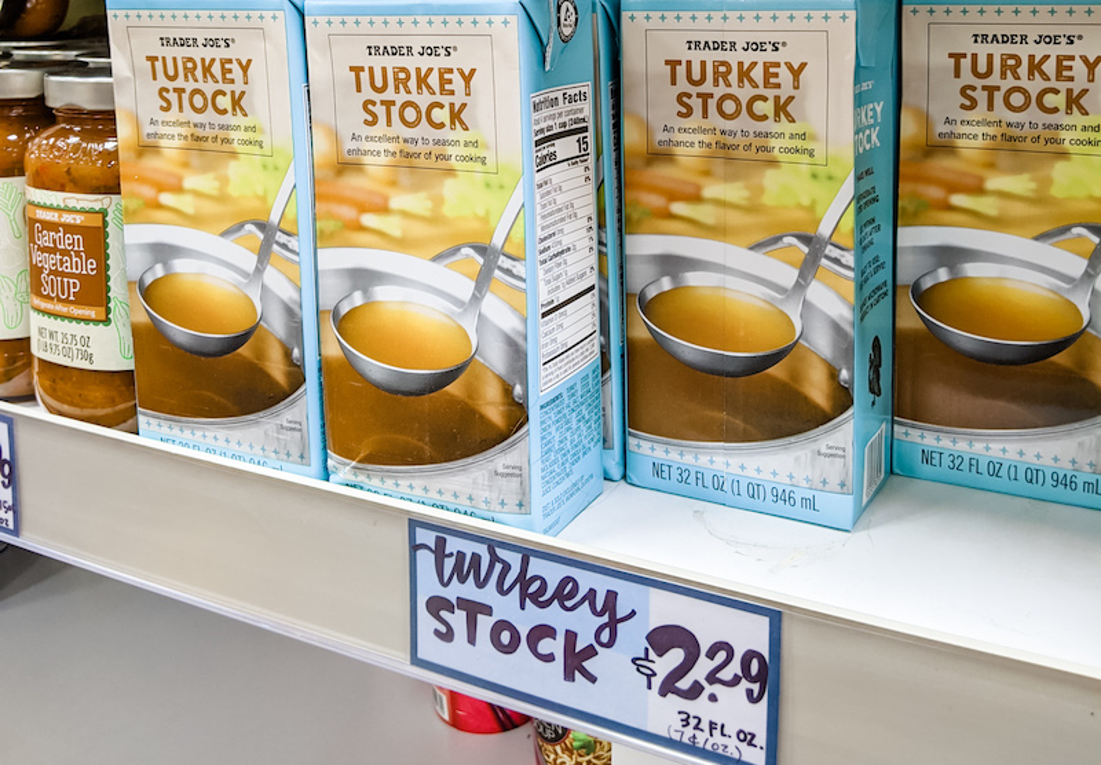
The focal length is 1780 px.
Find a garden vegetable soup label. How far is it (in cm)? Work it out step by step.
Pixel: (79, 279)
Endpoints: (66, 191), (91, 369)
Span in pixels = sqrt((91 - 66)^2 + (369 - 191)^2) = 180 px
Physical span: about 8.6 cm
Distance = focal length * physical span / span in pixels = 1780 * 8.6 / 180 = 85.0 cm
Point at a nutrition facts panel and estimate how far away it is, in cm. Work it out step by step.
Pixel: (564, 231)
Endpoints: (564, 88), (564, 377)
Span in pixels = 377 - 88 = 289 px
Physical span: about 12.2 cm
Distance = focal length * physical span / span in pixels = 1780 * 12.2 / 289 = 75.1 cm
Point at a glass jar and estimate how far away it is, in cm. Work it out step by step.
Pixel: (79, 257)
Endpoints: (70, 70), (87, 420)
Span in pixels = sqrt((87 - 70)^2 + (420 - 70)^2) = 350 px
Physical span: about 16.7 cm
Distance = focal length * physical span / span in pixels = 1780 * 16.7 / 350 = 84.9 cm
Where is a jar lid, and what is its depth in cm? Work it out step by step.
Pixel: (80, 90)
Endpoints: (46, 87), (113, 91)
Span in pixels = sqrt((113 - 46)^2 + (91 - 87)^2) = 67 px
Physical span: about 3.2 cm
Distance = focal length * physical span / span in pixels = 1780 * 3.2 / 67 = 85.0 cm
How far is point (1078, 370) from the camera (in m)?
0.75
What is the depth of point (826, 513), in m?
0.76
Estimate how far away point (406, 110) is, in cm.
73.3
